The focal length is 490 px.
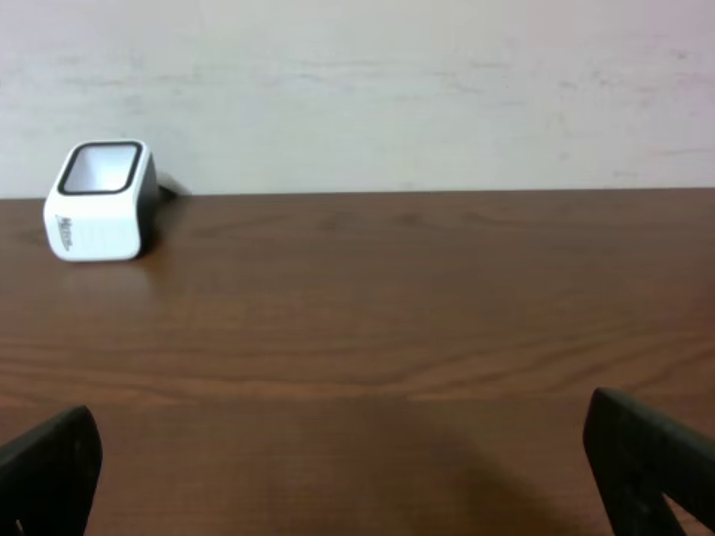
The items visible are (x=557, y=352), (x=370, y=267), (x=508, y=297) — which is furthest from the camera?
(x=370, y=267)

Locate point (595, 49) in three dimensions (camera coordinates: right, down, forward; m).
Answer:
(0.251, -0.231, 0.522)

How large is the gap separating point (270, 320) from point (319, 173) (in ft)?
0.812

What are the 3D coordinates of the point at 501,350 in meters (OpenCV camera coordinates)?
(0.107, 0.062, 0.368)

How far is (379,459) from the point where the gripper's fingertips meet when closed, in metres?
0.205

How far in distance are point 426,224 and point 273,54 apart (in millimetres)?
247

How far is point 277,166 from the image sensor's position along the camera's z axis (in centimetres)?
57.6

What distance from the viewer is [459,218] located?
55.9cm

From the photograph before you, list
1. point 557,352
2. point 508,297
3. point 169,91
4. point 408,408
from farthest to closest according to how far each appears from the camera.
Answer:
point 169,91 > point 508,297 > point 557,352 > point 408,408

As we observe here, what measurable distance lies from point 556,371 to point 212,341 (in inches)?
10.05

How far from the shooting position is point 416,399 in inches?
12.78

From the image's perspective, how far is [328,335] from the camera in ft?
1.243

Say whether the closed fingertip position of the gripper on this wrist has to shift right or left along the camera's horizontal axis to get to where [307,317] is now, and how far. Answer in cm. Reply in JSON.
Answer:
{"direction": "left", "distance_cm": 3.6}

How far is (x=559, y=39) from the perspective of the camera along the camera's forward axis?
20.24 inches

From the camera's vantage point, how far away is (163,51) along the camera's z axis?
1.639 ft

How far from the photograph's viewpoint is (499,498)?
0.870 ft

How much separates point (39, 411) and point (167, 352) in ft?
0.295

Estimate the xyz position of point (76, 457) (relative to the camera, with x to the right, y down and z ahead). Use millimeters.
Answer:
(-50, 34, 84)

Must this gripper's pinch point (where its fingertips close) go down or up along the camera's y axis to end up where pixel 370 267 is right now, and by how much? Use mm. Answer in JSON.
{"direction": "up", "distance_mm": 35}

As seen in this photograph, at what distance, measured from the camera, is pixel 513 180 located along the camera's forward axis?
60.0cm

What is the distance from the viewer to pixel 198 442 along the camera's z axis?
29.0cm

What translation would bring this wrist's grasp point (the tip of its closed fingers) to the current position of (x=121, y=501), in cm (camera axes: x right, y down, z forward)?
(-12.3, 9.2, 16.0)

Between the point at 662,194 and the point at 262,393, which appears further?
the point at 662,194

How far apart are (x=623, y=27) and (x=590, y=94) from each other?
0.069 meters

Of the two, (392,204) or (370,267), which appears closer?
(370,267)

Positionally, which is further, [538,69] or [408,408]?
[538,69]

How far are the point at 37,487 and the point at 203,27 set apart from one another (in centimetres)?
51.6
